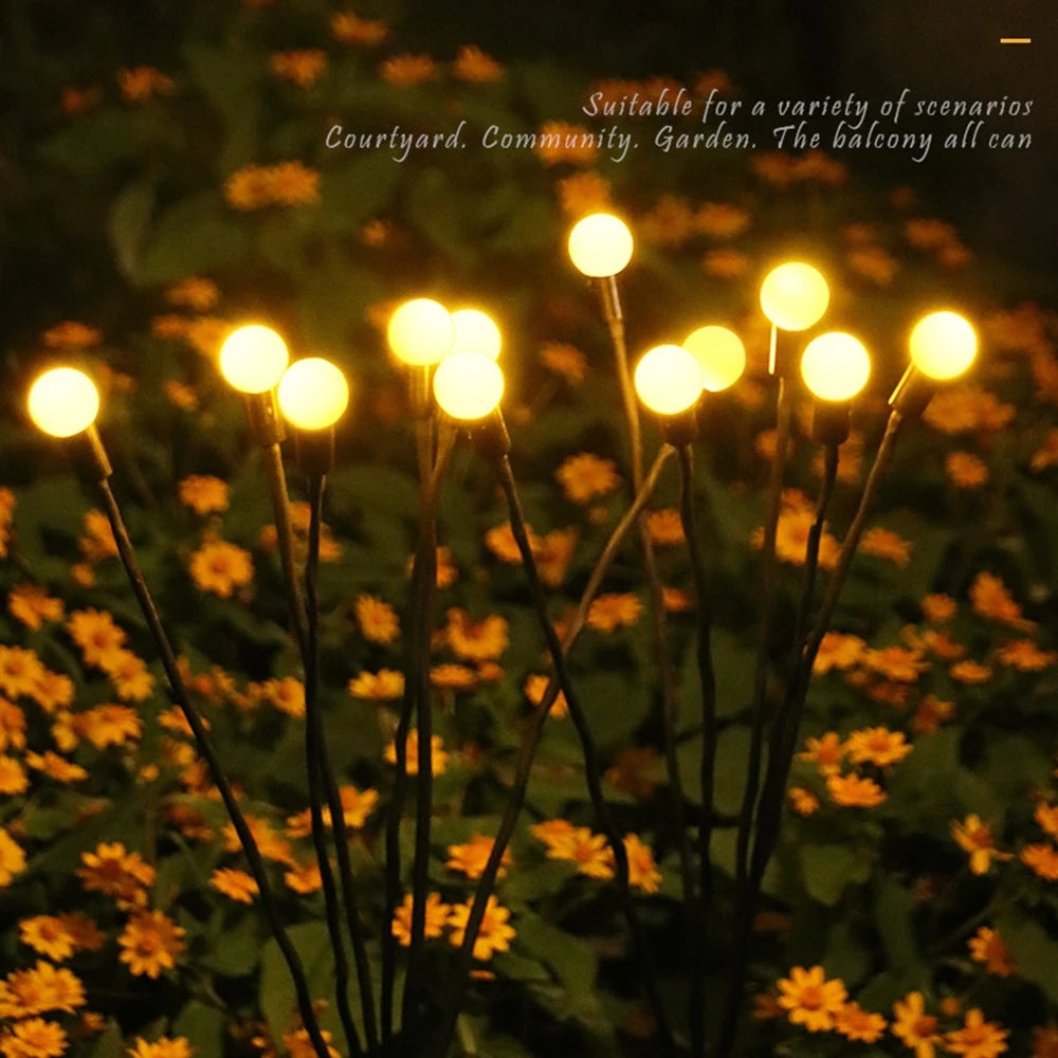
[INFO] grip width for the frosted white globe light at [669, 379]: 0.029 meters.
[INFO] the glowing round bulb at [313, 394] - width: 0.030 meters.
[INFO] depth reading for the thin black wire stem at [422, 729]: 0.799 meters.
